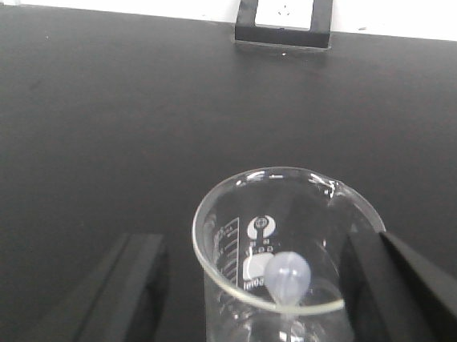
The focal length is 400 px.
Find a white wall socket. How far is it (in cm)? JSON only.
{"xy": [285, 5], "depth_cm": 62.6}
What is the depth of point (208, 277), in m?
0.139
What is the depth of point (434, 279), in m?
0.083
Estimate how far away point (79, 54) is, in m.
0.556
